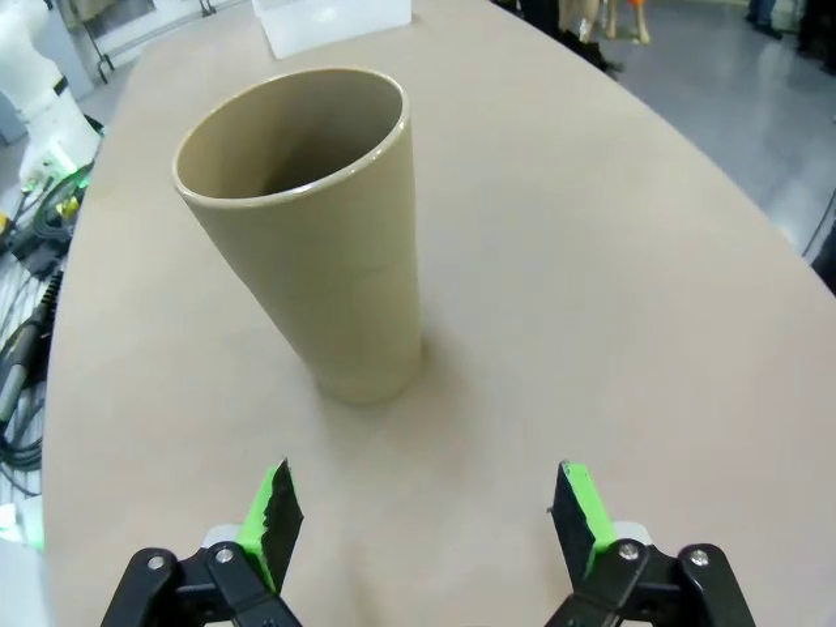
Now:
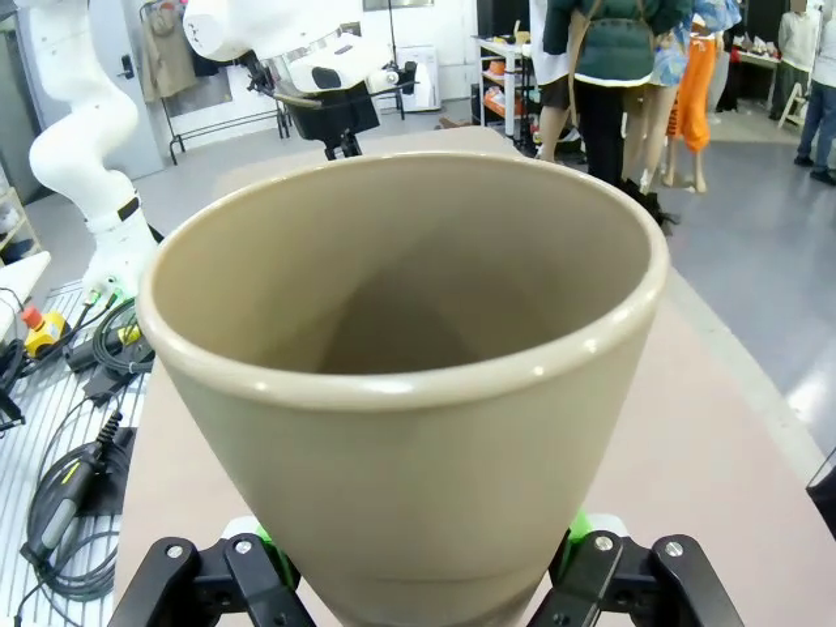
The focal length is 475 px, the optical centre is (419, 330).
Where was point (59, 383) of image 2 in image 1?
[6, 275]
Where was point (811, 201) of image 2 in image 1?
[757, 53]
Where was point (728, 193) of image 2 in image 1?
[672, 45]
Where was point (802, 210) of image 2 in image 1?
[751, 63]
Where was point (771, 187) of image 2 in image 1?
[717, 41]
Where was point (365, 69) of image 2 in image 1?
out of view
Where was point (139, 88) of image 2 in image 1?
[60, 17]
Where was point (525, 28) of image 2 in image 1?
out of view
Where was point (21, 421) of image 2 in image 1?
out of view
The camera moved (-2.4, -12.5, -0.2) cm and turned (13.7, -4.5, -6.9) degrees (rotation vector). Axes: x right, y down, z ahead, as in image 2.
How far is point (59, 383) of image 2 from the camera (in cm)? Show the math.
Match in image 1: (6, 275)
Lens distortion: too large to triangulate
Estimated depth ~ 67.3 cm
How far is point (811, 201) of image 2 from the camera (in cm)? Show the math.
Match in image 1: (757, 53)
Lens distortion: too large to triangulate
Estimated depth ~ 234.6 cm
